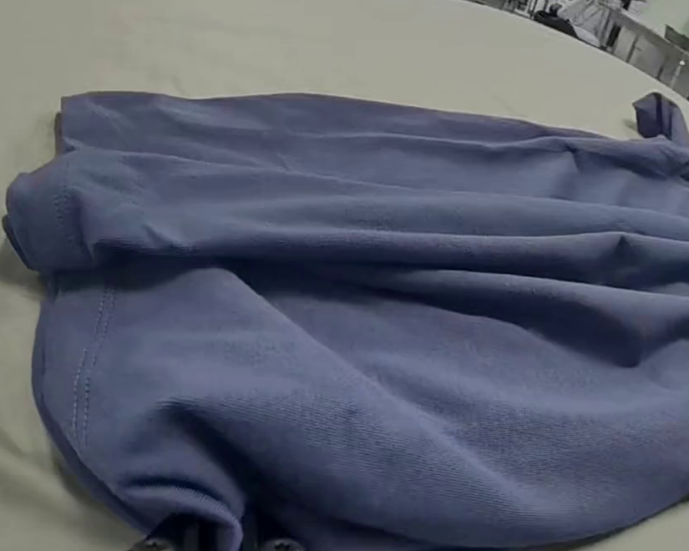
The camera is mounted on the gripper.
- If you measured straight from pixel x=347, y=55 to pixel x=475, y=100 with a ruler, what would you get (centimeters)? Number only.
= 10.4
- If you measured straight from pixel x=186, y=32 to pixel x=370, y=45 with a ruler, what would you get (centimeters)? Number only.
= 16.0
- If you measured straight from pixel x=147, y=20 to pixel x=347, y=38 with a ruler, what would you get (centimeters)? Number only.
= 17.4
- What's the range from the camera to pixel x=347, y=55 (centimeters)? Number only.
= 35.3
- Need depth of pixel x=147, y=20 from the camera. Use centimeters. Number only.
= 33.9
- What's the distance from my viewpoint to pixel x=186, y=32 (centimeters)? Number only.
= 32.3
